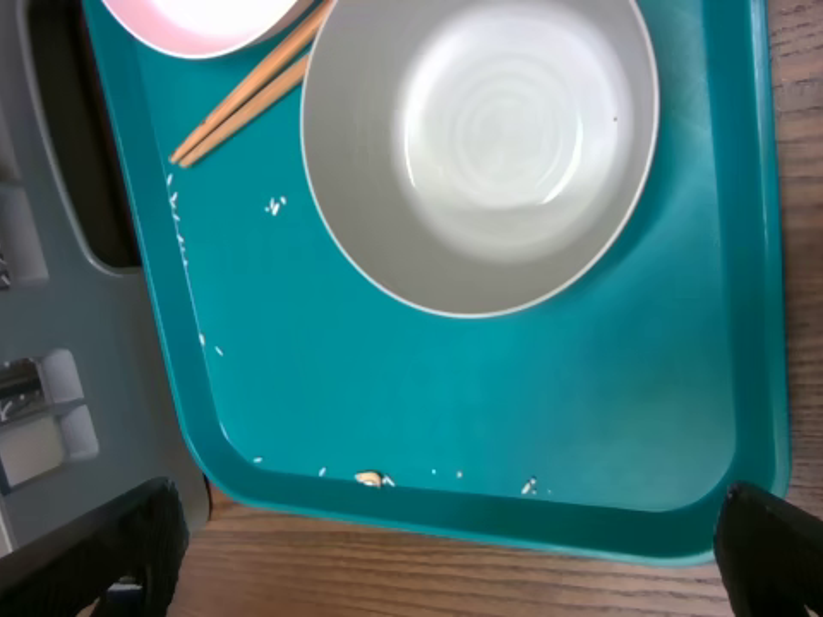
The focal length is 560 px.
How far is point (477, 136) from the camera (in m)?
0.216
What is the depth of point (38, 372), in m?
0.282
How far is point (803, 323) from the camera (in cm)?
18.3
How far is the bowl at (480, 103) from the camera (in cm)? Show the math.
Actual span ≈ 12.4 cm
Edge pixels: (304, 158), (650, 158)
Span in pixels = 650 - 304 = 346 px
Depth = focal length × actual span / span in pixels = 560 × 12.4 / 346 = 20.1 cm
